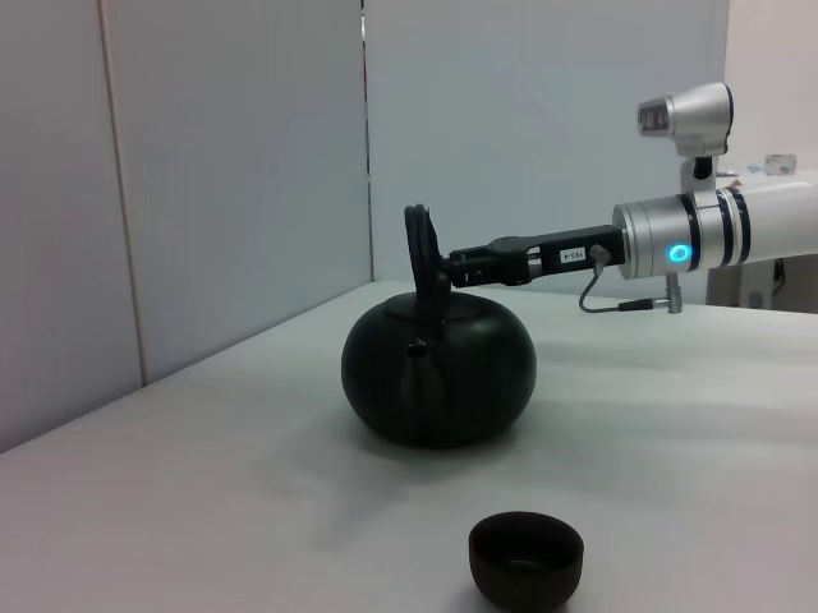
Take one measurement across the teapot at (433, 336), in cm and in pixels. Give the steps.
Real size ≈ 11.2 cm
Opposite edges: (351, 405), (481, 297)
Size in pixels = √((481 − 351)² + (405 − 297)²) = 169 px
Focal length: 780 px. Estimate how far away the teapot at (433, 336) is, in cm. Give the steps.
Depth = focal length × real size ÷ size in pixels = 780 × 11.2 ÷ 169 = 51.7 cm
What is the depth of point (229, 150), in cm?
71.6
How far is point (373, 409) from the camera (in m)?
0.50
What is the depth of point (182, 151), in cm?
66.1
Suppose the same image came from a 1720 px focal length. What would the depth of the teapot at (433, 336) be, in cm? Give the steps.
Depth = focal length × real size ÷ size in pixels = 1720 × 11.2 ÷ 169 = 114.0 cm
